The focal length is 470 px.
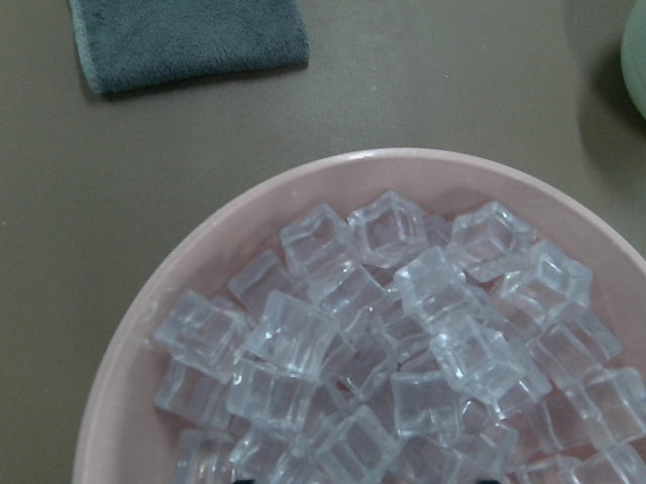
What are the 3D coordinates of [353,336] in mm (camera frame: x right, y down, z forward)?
(11, 36, 176)

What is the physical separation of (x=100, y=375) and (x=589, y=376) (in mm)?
170

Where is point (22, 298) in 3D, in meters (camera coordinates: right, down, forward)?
(-0.146, 0.028, 0.225)

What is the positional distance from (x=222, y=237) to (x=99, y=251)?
11.2cm

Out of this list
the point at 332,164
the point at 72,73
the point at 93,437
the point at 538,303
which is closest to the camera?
the point at 93,437

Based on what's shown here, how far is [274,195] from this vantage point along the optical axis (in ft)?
0.507

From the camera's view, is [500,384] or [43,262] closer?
[500,384]

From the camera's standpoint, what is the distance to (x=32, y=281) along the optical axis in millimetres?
228

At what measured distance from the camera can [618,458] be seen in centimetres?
17.0

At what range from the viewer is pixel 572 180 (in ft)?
0.909

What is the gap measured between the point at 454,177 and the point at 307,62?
0.148m

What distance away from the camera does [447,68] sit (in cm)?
28.5

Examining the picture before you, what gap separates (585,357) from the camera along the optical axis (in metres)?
0.176

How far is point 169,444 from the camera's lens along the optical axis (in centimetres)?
16.9

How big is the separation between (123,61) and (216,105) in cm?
5.2

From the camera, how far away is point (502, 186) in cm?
16.5

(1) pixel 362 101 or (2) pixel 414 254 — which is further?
(1) pixel 362 101

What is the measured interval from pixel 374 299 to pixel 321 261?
25mm

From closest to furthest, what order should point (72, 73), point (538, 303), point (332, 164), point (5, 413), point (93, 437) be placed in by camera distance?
point (93, 437)
point (332, 164)
point (538, 303)
point (5, 413)
point (72, 73)

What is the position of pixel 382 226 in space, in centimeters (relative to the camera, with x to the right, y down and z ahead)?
(2.2, -0.5, 17.8)

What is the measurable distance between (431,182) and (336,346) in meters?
0.069

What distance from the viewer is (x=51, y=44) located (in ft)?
0.843

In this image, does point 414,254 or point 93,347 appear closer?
point 414,254
